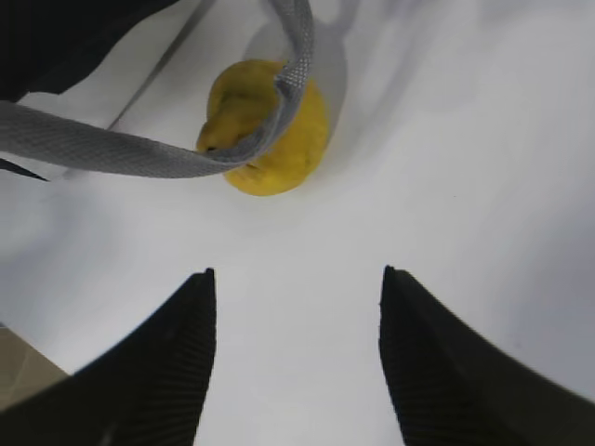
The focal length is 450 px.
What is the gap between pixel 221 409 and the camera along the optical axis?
1.022 ft

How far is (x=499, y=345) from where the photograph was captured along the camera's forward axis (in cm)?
27.4

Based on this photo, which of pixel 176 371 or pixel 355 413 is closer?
pixel 176 371

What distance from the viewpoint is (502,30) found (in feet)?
0.858

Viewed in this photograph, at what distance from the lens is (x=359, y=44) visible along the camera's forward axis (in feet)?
0.912

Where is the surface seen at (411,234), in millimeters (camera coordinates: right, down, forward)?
(68, 17, 278)

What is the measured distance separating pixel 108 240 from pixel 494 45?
0.274 m

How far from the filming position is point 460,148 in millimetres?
269

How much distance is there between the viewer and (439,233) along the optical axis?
0.902 feet

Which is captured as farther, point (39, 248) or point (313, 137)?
point (39, 248)

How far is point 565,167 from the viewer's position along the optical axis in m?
0.259

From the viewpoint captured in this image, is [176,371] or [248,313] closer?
[176,371]

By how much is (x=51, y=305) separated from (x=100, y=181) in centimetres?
9.8

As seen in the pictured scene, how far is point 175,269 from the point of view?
0.310 meters

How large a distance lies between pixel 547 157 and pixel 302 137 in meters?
0.140

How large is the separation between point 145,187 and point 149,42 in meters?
0.094

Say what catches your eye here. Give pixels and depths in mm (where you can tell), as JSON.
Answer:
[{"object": "grey handle", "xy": [186, 153]}, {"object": "pear", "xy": [280, 157], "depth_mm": 239}]

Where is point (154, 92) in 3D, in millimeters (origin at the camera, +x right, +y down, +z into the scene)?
(-95, -75, 302)
